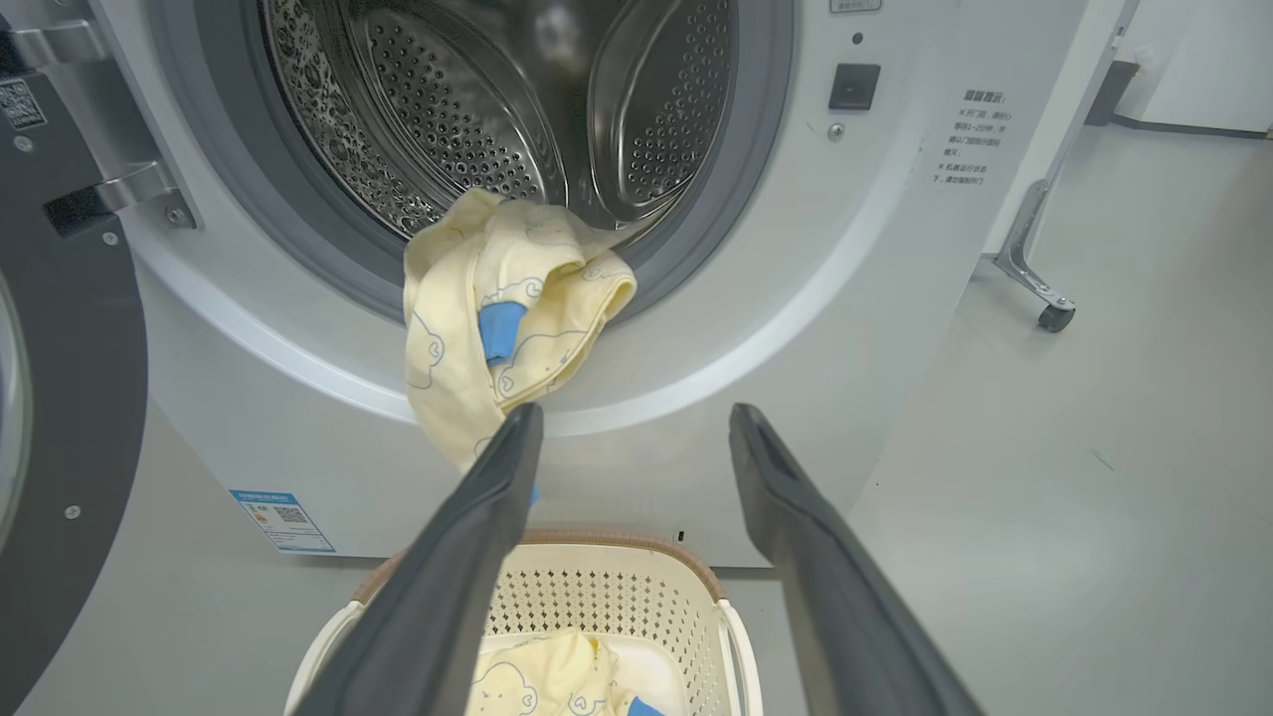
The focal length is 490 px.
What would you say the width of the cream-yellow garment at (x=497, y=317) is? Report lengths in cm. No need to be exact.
I'd put it at 16 centimeters.
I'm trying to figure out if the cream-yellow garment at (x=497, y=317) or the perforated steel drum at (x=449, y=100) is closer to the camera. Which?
It looks like the cream-yellow garment is nearer.
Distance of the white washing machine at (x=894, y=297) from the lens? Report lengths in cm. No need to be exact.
Approximately 30 centimeters.
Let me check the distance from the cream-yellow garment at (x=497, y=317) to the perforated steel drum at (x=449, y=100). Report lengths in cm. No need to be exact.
roughly 41 centimeters
